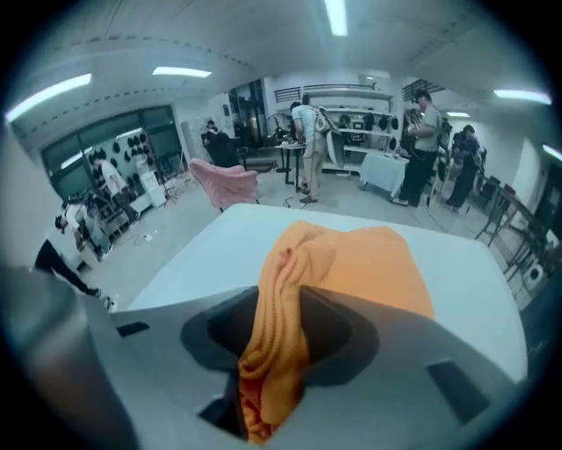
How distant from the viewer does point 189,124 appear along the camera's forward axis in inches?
103.18

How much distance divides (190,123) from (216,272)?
4.322 metres

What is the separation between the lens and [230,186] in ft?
4.511

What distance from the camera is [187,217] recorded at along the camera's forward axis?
78.01 inches

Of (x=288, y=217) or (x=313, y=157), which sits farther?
(x=313, y=157)

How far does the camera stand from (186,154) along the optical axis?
322.7cm

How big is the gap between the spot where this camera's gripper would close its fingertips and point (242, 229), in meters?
0.209

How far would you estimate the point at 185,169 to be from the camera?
3434 mm

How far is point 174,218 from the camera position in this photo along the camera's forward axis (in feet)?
6.578

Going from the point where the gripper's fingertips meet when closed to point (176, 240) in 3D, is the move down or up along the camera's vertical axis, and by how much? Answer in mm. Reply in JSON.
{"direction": "down", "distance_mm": 181}

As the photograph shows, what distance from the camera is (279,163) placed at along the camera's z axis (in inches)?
153.77

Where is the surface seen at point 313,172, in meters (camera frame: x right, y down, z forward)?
(0.477, -0.708, 1.765)

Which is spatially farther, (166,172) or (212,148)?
(166,172)

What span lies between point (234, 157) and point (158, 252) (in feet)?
6.168

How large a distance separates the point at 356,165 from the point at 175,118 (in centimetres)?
504.0

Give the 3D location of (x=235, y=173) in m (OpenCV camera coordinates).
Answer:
(-0.612, -0.686, 1.724)

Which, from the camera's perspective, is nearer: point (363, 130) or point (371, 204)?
point (371, 204)

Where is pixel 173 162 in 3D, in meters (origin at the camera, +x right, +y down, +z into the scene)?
(-3.109, -1.779, 3.053)

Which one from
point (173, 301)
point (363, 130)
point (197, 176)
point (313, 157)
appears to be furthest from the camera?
point (363, 130)

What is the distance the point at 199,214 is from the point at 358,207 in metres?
2.456

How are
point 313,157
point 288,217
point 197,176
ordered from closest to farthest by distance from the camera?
point 288,217, point 197,176, point 313,157

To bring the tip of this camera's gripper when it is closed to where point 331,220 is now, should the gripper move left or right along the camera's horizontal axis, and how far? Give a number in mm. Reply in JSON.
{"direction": "right", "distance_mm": 127}

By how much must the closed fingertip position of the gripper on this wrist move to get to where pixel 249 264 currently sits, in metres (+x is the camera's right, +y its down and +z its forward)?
(-0.045, 0.018, 0.113)

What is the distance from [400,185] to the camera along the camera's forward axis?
1.452 m

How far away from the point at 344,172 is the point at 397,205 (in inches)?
59.40

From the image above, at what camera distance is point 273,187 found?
2.501 m

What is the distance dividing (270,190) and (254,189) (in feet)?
2.771
